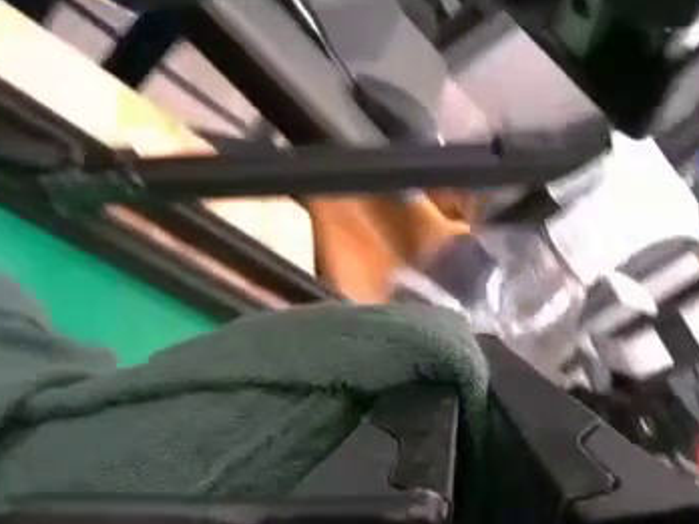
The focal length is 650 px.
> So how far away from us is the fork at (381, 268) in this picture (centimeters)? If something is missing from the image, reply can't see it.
can't see it
